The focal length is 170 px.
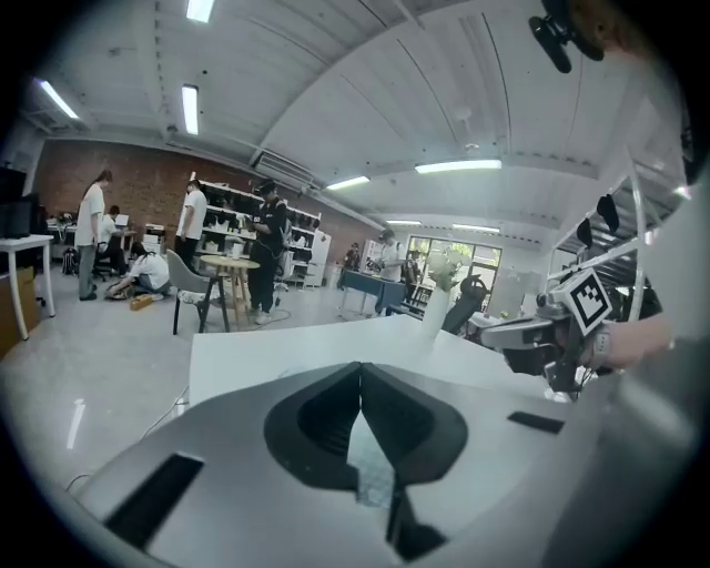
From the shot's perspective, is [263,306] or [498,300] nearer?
[263,306]

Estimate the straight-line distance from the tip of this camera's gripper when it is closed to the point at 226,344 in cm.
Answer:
31.7

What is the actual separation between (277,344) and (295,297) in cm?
314.0

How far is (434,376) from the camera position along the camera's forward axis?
0.33 meters

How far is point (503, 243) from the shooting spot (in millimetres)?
4207

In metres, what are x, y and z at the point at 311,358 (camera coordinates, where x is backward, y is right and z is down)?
(-0.313, -0.095, 0.152)

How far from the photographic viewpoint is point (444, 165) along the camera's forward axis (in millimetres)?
1865

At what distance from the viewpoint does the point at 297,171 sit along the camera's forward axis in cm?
328.9

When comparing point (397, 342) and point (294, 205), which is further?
point (294, 205)

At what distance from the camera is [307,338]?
38.5 cm

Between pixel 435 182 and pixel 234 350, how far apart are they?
3.81 metres

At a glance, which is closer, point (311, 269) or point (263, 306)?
point (263, 306)

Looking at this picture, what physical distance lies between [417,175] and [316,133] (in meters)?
1.98

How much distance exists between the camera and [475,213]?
3407 mm

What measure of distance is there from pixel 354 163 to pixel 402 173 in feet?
3.23

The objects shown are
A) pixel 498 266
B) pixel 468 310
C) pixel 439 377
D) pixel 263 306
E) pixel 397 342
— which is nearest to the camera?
pixel 439 377

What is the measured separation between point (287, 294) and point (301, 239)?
4.867 ft

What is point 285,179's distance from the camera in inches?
137.49

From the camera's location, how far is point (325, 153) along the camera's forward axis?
8.920 feet

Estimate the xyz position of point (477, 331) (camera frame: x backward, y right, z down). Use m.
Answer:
(-2.252, 1.853, 0.753)

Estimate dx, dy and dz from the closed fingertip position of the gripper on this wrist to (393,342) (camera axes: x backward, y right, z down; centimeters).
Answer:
(-36.2, 9.3, 12.1)

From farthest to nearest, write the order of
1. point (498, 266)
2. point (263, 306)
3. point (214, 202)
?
point (498, 266) > point (214, 202) > point (263, 306)

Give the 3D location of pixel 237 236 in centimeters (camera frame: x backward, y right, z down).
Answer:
(-290.8, -244.5, -93.8)

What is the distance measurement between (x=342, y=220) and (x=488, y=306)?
526.6 cm

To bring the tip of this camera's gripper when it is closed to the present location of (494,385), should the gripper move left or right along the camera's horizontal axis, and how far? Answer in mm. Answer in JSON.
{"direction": "right", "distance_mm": 321}

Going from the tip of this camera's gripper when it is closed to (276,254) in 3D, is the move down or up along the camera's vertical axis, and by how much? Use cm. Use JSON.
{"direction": "up", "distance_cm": 38.9}

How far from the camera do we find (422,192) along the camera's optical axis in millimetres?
3477
